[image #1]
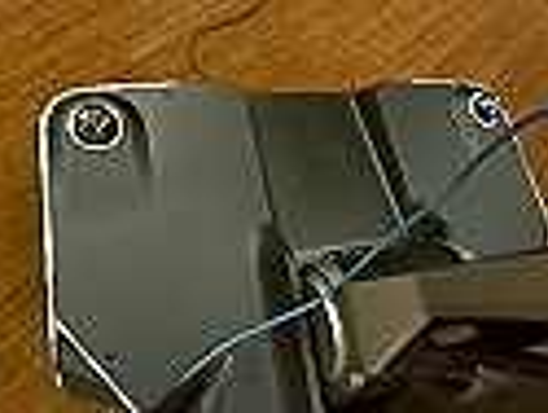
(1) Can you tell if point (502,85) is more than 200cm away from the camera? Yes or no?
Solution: no
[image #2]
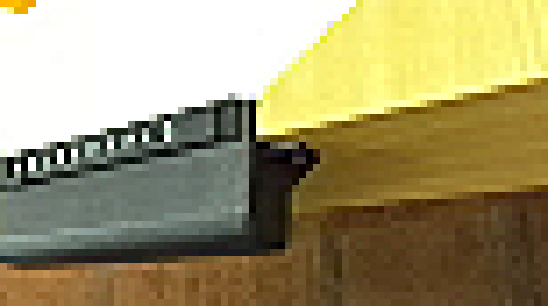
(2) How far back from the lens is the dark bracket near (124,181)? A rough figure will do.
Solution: 34cm
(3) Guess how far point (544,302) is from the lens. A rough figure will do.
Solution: 94cm
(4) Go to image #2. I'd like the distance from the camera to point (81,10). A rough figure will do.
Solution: 45cm
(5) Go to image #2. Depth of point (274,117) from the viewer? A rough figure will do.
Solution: 29cm
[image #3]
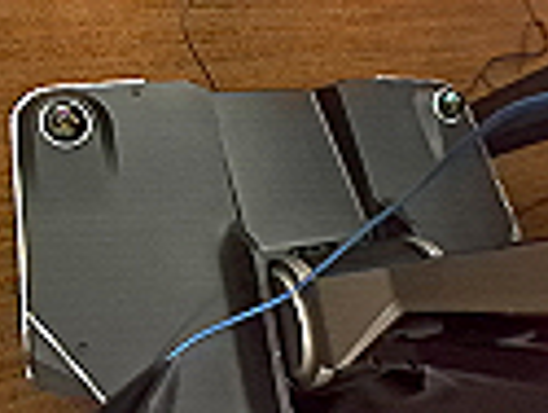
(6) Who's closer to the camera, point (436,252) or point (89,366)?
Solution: point (89,366)
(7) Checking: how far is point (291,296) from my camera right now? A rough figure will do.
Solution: 35cm
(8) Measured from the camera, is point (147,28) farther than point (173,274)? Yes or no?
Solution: yes
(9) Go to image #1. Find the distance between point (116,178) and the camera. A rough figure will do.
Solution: 42cm
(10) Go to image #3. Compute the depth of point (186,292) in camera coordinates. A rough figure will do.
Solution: 40cm
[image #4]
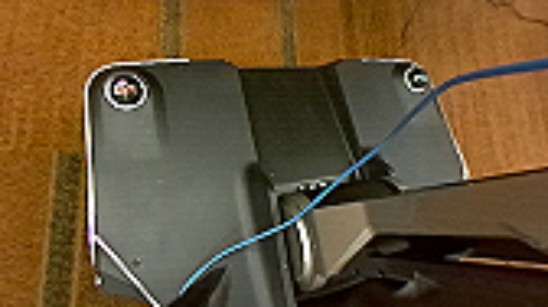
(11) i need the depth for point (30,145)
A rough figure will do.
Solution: 62cm
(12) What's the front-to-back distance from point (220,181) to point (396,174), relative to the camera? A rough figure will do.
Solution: 10cm
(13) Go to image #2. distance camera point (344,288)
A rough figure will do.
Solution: 112cm
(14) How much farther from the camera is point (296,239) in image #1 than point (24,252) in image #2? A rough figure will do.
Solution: 7cm
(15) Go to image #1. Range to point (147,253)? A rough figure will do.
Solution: 40cm
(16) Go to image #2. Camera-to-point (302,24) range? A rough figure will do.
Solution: 32cm
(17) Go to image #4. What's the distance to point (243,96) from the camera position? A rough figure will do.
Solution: 47cm
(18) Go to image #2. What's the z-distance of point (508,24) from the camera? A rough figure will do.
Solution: 23cm
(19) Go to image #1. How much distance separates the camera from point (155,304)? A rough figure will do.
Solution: 39cm
